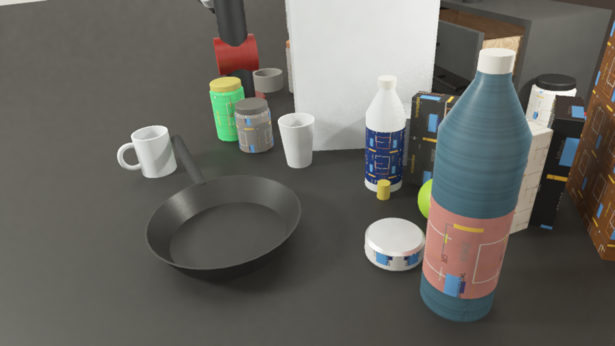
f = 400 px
depth of the can at x=395, y=244
Tell me briefly.
=> That's 562 millimetres.
depth of the bottle at x=385, y=136
Tell me briefly.
=> That's 679 millimetres.
depth of the cap at x=383, y=189
Tell me briefly.
=> That's 705 millimetres.
